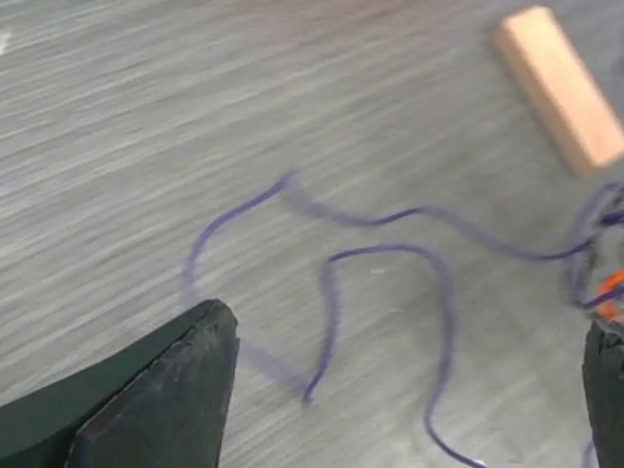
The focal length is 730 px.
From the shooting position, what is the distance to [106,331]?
0.236m

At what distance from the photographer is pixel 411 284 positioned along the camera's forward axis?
0.268 meters

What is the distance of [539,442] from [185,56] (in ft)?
0.633

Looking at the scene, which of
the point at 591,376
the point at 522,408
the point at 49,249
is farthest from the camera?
the point at 522,408

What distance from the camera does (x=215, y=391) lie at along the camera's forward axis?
139 mm

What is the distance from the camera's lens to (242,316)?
0.814 feet

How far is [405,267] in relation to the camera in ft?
0.884

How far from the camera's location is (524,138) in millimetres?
303

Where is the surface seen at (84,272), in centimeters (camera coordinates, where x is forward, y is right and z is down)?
(23.9, -6.9, 1.2)

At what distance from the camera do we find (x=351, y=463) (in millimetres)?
243

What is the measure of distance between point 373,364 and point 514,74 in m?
0.146

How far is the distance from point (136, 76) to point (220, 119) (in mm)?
31

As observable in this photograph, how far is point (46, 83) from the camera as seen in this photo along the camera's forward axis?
0.255 m

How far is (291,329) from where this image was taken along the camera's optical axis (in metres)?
0.251

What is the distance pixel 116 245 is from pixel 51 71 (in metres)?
0.063

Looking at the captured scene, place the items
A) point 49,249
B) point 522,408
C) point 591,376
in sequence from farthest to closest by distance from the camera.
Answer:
1. point 522,408
2. point 49,249
3. point 591,376

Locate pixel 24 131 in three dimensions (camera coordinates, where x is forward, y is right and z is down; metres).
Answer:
(0.248, -0.090, -0.033)

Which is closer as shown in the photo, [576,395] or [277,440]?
[277,440]

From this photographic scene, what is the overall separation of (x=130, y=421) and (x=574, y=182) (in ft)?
0.824

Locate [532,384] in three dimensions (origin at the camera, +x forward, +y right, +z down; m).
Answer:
(0.269, 0.085, 0.058)

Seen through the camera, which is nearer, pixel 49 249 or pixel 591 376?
pixel 591 376

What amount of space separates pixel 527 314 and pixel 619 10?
171 millimetres

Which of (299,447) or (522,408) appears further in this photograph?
(522,408)
